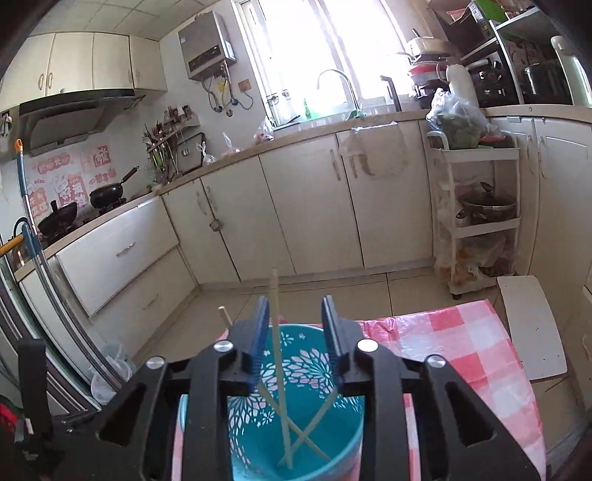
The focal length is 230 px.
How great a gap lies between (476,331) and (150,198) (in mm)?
1515

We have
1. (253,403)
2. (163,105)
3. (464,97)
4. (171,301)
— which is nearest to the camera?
(253,403)

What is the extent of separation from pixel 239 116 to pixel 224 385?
5.588ft

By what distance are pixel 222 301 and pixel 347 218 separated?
892mm

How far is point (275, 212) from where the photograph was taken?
110.6 centimetres

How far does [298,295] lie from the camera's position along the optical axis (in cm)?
120.0

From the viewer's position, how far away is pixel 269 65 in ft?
4.075

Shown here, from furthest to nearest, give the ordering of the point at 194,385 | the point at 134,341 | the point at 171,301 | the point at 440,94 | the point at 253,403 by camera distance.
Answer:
the point at 171,301
the point at 134,341
the point at 440,94
the point at 253,403
the point at 194,385

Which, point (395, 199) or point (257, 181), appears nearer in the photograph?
point (395, 199)

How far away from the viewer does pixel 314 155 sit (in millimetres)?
937

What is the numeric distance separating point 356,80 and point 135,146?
1.855 m

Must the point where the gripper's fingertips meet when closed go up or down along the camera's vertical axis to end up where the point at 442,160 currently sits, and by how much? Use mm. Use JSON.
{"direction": "up", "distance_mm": 344}

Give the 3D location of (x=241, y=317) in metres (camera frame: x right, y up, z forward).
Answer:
(-0.290, -0.373, 1.150)

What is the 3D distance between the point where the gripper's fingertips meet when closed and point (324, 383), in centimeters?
10.8

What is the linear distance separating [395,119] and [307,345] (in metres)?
0.948

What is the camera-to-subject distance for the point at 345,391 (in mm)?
67

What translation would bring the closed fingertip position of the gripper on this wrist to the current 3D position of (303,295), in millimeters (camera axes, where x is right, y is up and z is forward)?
(41, -216, 1057)

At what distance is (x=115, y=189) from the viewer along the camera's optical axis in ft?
3.557

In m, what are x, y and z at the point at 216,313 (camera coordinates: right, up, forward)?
(-0.466, -0.385, 1.245)

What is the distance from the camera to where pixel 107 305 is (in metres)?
0.786

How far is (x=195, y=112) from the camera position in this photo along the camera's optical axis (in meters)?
1.430

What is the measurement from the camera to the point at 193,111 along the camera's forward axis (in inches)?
56.11

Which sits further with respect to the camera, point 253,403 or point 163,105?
point 163,105

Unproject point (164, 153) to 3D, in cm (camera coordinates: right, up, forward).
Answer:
(-106.2, 75.9, 150.3)

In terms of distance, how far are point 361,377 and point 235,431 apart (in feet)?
0.564

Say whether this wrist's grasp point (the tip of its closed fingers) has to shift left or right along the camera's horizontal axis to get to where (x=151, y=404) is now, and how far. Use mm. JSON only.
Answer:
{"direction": "left", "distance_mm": 45}

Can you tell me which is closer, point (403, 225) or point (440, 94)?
point (440, 94)
